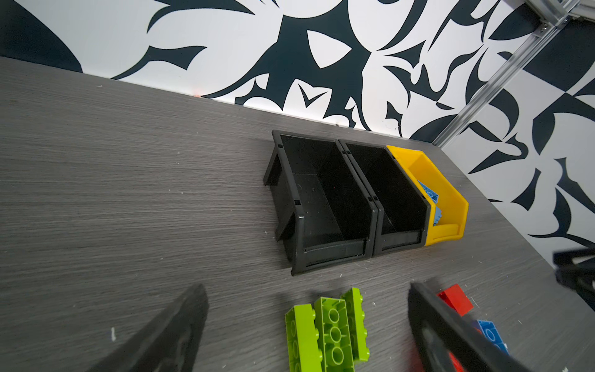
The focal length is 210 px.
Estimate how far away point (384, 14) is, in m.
0.48
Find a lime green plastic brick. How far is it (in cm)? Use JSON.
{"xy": [302, 332], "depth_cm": 19.6}
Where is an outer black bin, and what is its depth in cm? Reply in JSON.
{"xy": [327, 212], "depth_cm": 35.1}
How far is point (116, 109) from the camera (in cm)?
32.8
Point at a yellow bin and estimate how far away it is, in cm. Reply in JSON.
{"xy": [416, 163], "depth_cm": 47.0}
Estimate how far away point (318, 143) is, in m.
0.34
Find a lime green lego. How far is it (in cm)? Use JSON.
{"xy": [358, 332], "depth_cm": 21.7}
